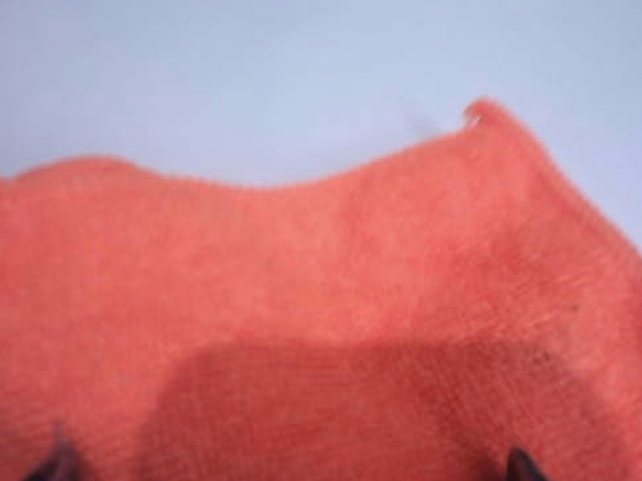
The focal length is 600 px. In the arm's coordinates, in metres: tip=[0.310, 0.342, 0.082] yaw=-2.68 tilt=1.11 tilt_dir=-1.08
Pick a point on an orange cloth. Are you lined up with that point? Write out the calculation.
Orange cloth: pixel (317, 360)
Where the gripper would land if lowered vertically: (300, 470)
Error right in the picture ~ 0.002 m
Error up in the picture ~ 0.021 m
Picture right, in the arm's axes = (cos(yaw), sin(yaw)) = (cos(-2.68), sin(-2.68)) = (-0.895, -0.445)
Picture up, in the arm's axes = (-sin(yaw), cos(yaw)) = (0.445, -0.895)
Move = error right * picture right + error up * picture up = 0.002 * (-0.895, -0.445) + 0.021 * (0.445, -0.895) = (0.008, -0.020) m
New position = tip + move = (0.310, 0.342) + (0.008, -0.020) = (0.318, 0.322) m
Distance to move = sqrt(0.008**2 + (-0.020)**2) = 0.022 m
Lined up (within 0.02 m)? 0.022 >= 0.02, so no
